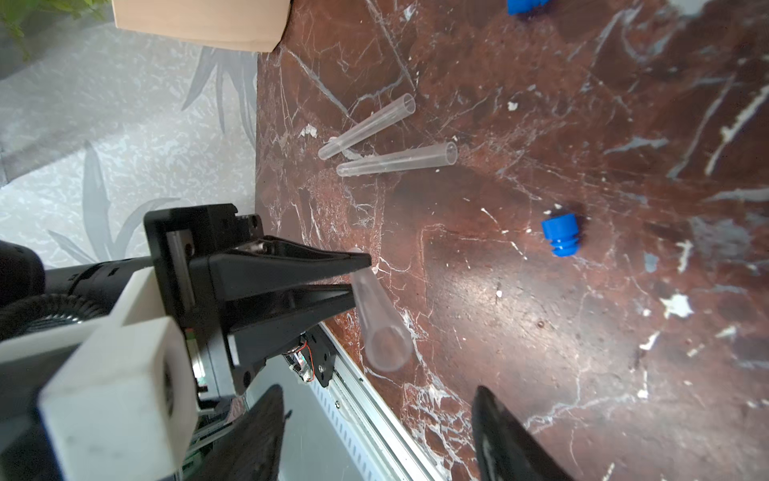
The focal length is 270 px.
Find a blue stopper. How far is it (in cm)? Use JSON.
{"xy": [559, 227], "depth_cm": 14.5}
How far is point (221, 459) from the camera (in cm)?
6.4
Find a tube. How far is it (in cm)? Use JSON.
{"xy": [401, 107], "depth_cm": 22.8}
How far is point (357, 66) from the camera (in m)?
0.276
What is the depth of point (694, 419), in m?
0.125
